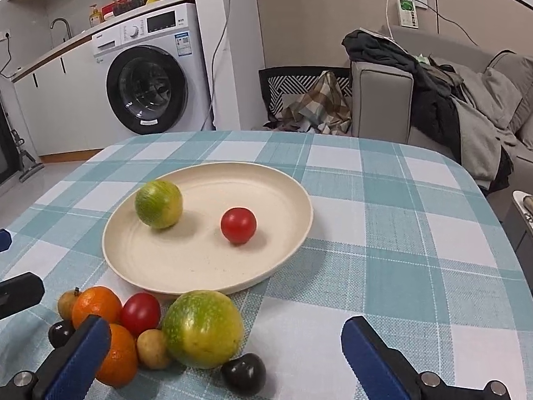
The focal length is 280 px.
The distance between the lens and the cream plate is 11.7 inches.
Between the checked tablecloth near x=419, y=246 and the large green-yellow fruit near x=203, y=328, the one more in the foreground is the large green-yellow fruit.
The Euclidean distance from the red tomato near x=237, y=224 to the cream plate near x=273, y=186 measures 3.5 inches.
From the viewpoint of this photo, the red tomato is 9.2 inches away.
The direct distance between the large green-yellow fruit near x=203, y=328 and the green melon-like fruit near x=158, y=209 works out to 6.0 inches.
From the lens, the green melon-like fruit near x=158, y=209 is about 10.2 inches away.
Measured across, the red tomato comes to 1.2 inches.
